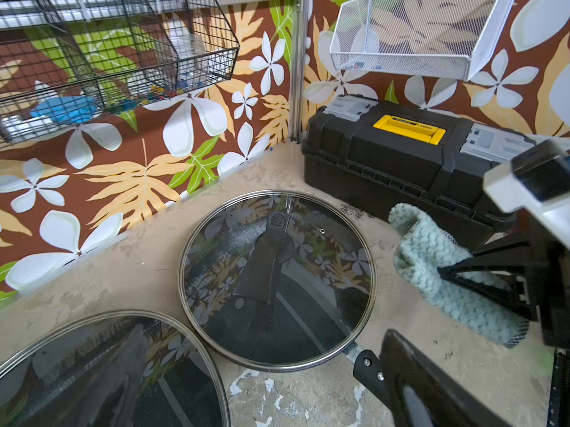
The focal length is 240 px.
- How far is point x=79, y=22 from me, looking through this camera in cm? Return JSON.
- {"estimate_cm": 34.4}
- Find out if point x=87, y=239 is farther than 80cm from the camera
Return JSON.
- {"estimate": false}
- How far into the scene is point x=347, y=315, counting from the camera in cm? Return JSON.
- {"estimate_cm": 33.8}
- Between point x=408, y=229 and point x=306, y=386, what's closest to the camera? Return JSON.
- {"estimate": "point x=408, y=229"}
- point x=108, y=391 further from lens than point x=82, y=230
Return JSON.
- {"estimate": false}
